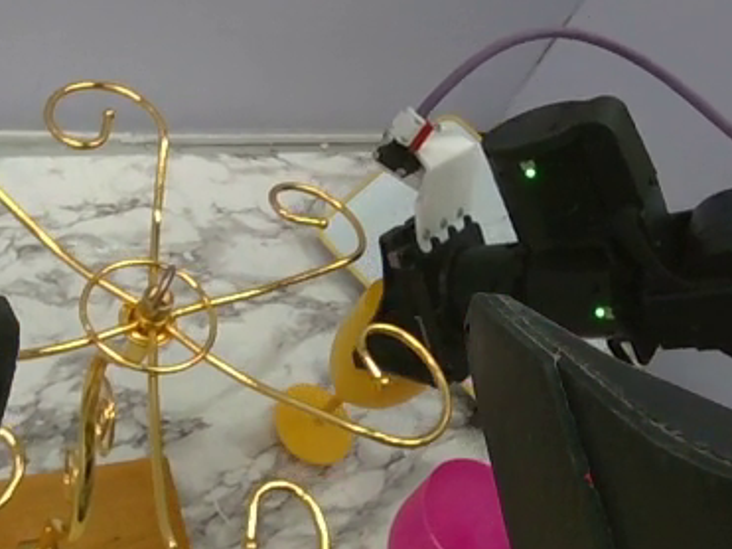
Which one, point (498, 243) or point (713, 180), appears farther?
point (713, 180)

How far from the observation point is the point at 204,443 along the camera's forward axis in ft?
2.119

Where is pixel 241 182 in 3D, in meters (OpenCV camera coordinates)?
(-0.142, -0.104, 0.866)

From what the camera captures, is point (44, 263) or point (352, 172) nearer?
point (44, 263)

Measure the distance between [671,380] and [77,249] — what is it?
2.341ft

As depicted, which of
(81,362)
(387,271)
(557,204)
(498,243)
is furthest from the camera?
(81,362)

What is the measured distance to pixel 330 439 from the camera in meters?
0.670

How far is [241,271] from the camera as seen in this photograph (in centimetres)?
78.1

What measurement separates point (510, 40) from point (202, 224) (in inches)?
14.09

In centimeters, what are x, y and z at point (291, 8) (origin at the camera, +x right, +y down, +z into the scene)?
(-8.0, -28.4, 80.9)

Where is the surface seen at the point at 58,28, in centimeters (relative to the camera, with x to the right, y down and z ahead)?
(-29.3, -23.3, 69.4)

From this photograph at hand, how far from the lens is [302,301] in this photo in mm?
795

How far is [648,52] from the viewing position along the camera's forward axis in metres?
0.964

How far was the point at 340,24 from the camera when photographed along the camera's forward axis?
862 millimetres

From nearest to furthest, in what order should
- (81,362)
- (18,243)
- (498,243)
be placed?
(498,243), (81,362), (18,243)

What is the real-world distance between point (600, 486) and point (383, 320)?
0.414m

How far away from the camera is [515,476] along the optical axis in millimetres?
129

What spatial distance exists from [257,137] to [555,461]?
85.4cm

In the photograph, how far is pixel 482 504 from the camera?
0.540 meters

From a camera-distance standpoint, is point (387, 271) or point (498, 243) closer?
point (498, 243)

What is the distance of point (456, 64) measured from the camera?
1.016m

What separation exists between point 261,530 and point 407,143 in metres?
0.344

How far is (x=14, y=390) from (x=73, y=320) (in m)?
0.084
